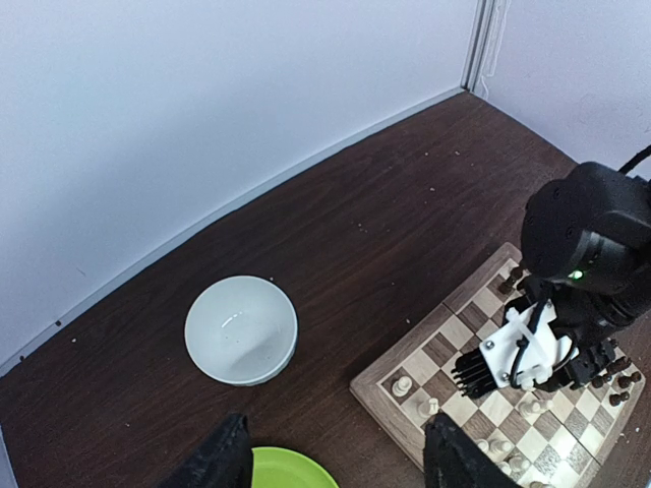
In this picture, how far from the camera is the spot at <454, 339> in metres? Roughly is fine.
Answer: 0.36
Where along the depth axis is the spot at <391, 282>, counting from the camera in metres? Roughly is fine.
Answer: 0.43
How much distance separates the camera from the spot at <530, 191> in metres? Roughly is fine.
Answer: 0.52
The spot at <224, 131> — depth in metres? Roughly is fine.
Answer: 0.43
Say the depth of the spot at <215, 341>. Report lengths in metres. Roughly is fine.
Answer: 0.36
